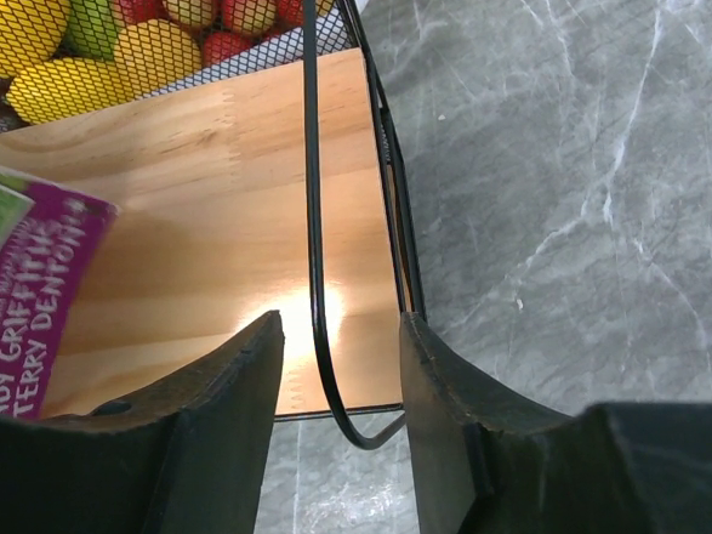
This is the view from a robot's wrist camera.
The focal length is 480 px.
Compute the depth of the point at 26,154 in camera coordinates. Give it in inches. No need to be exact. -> 9 in from the camera.
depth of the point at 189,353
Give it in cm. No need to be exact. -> The depth is 21 cm.
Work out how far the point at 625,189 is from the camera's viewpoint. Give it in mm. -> About 338 mm.
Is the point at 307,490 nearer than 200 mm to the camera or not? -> No.
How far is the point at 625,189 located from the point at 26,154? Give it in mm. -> They're about 370 mm apart.
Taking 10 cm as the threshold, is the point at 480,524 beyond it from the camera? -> No.
